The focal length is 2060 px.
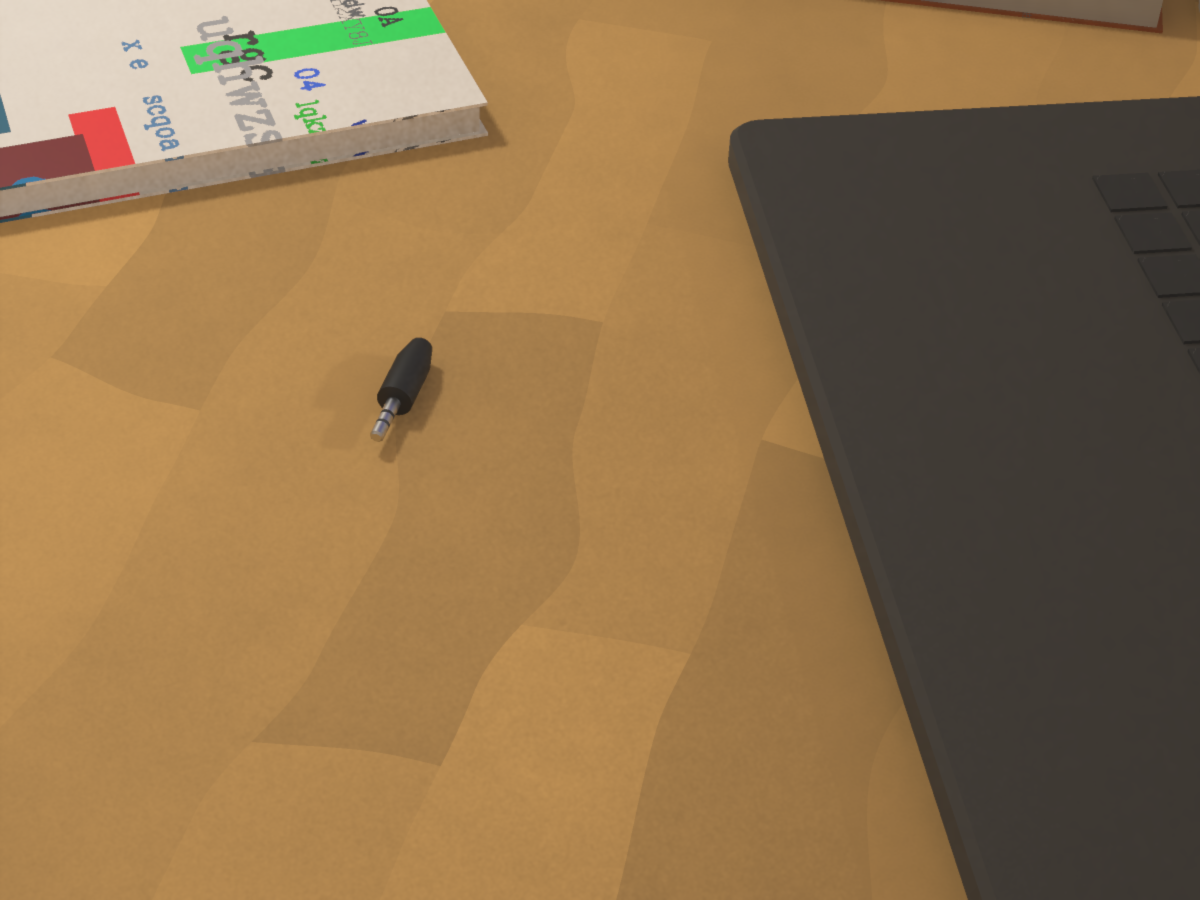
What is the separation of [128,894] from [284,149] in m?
0.25

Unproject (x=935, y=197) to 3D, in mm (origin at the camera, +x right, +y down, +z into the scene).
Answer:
(92, -69, 562)

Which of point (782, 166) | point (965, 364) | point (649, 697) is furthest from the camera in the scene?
point (782, 166)

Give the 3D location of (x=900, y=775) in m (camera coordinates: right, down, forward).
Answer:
(0.062, 0.068, 0.427)

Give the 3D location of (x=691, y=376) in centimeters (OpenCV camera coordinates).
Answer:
(2.3, -1.9, 52.1)

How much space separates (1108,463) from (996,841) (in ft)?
0.39

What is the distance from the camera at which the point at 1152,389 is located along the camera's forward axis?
1.652 feet

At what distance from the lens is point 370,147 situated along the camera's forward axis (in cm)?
58.9

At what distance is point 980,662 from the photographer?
1.428 ft

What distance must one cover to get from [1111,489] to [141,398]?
23.5 cm

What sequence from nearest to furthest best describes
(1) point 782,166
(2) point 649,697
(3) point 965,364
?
1. (2) point 649,697
2. (3) point 965,364
3. (1) point 782,166

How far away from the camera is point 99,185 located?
0.57 meters

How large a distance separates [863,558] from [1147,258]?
137 millimetres

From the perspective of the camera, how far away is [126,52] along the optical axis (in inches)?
23.86

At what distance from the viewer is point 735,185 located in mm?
580

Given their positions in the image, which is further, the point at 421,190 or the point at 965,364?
the point at 421,190

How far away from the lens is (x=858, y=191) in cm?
56.3

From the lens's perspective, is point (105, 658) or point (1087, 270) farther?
point (1087, 270)

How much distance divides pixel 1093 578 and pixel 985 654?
36 mm

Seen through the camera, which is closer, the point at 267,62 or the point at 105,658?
the point at 105,658

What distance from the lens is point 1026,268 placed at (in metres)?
0.54

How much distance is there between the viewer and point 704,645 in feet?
1.49

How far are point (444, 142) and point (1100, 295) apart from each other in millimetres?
192
